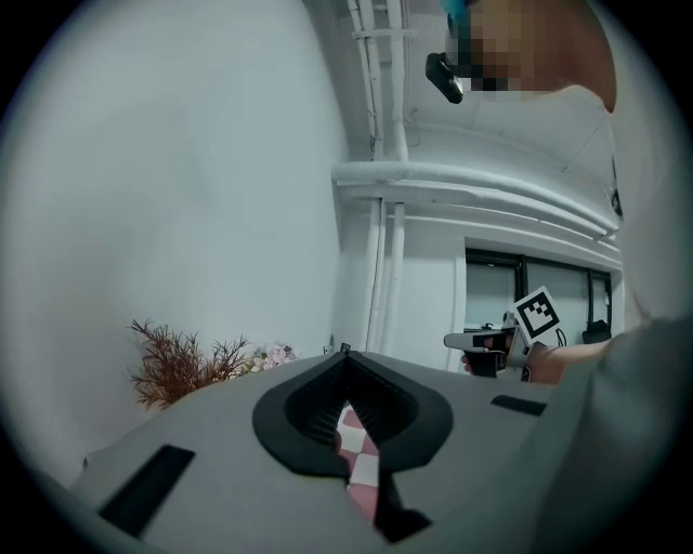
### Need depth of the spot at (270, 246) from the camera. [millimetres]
569mm

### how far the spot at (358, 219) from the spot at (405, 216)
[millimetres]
452mm

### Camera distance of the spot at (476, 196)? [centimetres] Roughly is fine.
102cm

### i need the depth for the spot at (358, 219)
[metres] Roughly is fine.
1.57m

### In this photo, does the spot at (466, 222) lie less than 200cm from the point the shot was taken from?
yes

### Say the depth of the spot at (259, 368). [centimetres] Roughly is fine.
42cm

